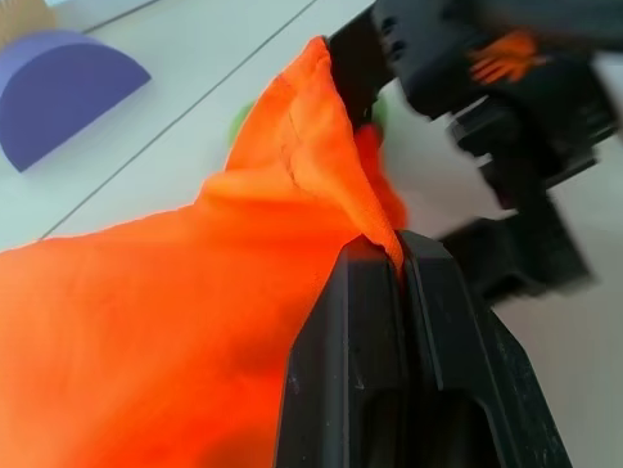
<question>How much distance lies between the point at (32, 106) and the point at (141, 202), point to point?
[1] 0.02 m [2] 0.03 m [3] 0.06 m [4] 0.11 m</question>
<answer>[4]</answer>
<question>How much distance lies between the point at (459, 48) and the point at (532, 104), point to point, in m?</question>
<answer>0.02 m.</answer>
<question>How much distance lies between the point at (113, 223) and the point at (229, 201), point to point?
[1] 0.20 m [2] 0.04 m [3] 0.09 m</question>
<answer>[3]</answer>
